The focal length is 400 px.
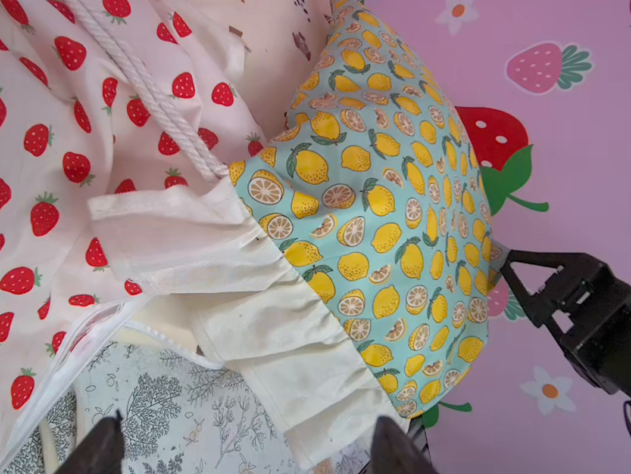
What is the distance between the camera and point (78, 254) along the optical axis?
0.211 m

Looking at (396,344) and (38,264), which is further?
(396,344)

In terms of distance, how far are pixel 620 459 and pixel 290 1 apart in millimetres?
673

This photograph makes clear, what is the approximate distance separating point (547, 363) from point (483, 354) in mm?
82

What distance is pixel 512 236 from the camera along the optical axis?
0.641m

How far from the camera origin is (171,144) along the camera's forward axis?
0.681ft

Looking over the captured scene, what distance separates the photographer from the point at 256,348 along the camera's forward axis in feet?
0.745

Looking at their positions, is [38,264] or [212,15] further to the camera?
[212,15]

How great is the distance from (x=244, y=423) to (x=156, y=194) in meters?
0.290

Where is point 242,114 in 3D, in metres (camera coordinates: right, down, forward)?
(-0.048, -0.074, 0.249)

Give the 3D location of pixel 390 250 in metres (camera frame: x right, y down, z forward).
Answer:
(0.046, 0.007, 0.271)

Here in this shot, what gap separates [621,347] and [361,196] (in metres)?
0.243

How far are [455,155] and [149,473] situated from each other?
34.3cm

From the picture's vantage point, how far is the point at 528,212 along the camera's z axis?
62.7 cm

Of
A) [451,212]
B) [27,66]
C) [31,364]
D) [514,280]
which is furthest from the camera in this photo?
[514,280]

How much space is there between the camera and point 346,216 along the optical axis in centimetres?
24.5

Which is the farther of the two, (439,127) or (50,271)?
(439,127)

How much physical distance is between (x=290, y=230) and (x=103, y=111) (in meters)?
0.120

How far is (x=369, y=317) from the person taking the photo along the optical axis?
10.47 inches

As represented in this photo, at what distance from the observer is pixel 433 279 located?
0.308 meters

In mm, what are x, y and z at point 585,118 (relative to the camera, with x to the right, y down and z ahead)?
(351, -151, 580)

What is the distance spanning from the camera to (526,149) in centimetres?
61.9

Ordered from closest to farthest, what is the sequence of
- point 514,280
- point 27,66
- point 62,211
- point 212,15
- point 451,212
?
1. point 27,66
2. point 62,211
3. point 212,15
4. point 451,212
5. point 514,280
